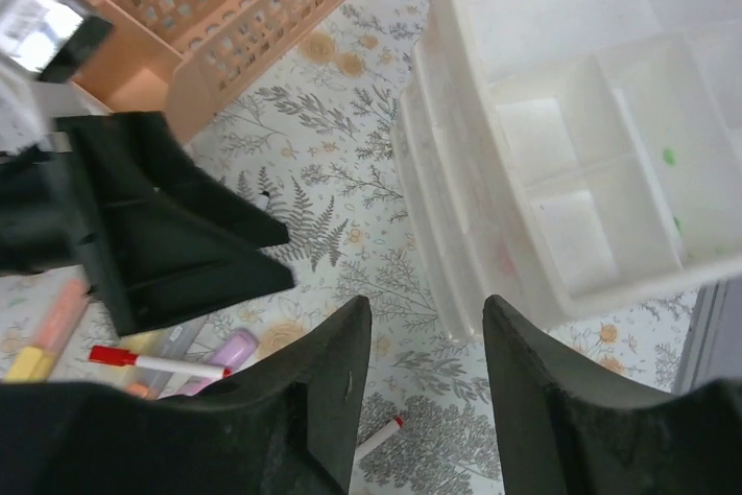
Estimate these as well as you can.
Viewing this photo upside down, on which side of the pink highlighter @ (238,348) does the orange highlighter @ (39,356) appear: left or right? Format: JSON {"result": "right"}
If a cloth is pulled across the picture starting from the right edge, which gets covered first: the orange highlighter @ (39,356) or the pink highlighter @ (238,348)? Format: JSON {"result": "the pink highlighter"}
